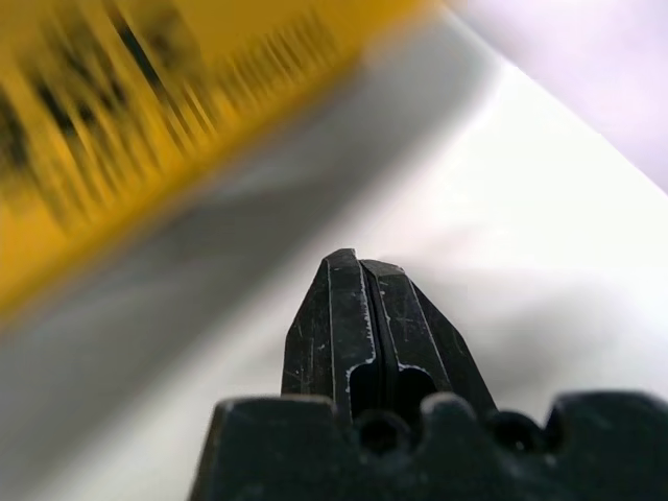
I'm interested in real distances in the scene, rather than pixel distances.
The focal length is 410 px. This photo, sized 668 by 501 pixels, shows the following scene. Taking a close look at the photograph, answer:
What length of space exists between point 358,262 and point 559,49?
12.5 cm

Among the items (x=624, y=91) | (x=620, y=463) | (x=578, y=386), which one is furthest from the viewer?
(x=624, y=91)

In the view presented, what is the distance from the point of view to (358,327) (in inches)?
2.74

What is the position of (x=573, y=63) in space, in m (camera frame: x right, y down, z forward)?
(0.090, -0.069, 0.150)

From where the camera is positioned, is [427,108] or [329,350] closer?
[329,350]

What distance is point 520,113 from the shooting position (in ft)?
0.437

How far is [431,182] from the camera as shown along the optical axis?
11.8cm

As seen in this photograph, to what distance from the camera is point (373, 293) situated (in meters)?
0.080

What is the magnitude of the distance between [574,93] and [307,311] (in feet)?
0.423

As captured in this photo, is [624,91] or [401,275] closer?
[401,275]

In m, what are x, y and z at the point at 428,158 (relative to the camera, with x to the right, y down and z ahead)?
(0.029, -0.027, 0.121)

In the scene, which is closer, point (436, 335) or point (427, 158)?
point (436, 335)

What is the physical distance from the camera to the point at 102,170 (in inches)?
3.12

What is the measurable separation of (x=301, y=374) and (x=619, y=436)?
0.143 ft

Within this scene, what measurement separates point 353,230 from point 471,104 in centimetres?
5.8

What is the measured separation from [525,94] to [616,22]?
71 mm

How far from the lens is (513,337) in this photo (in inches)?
4.19

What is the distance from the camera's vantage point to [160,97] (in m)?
0.082

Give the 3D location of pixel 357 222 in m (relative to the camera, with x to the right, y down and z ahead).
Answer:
(0.008, -0.008, 0.118)

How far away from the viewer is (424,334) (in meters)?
0.070

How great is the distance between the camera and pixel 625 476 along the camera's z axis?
0.046m

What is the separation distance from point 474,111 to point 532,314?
6.6cm

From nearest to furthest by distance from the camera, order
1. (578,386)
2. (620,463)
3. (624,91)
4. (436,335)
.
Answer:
1. (620,463)
2. (436,335)
3. (578,386)
4. (624,91)
